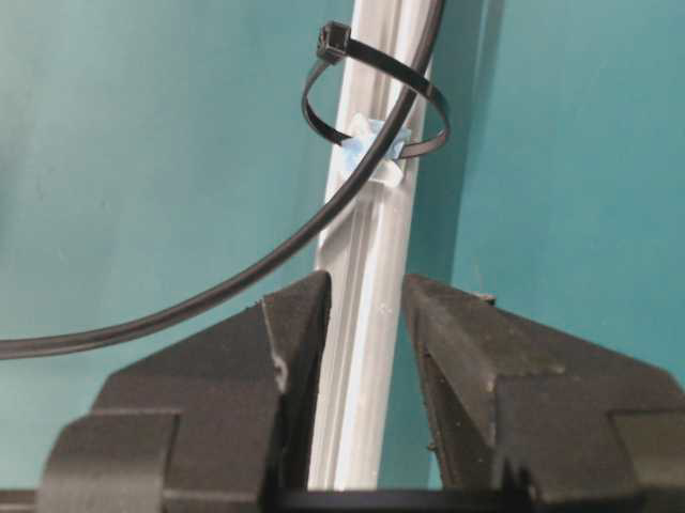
At which pixel can you see a frame bar, and how far away, in meters?
(359,353), 0.22m
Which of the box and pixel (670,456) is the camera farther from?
I can't find the box in this picture.
Depth to the small pale blue-white clip, please. Roughly is fine.
0.22m
